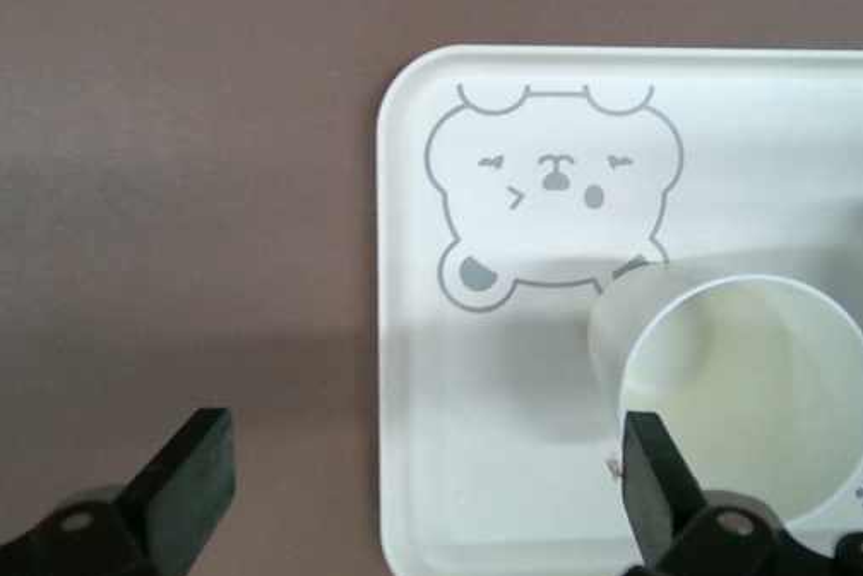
If the robot picked up the tray @ x=541, y=172, it would carry it to the cup by moving it to the right in the frame.
The way the cup must go, vertically in the frame, to land at the tray @ x=541, y=172 is up.
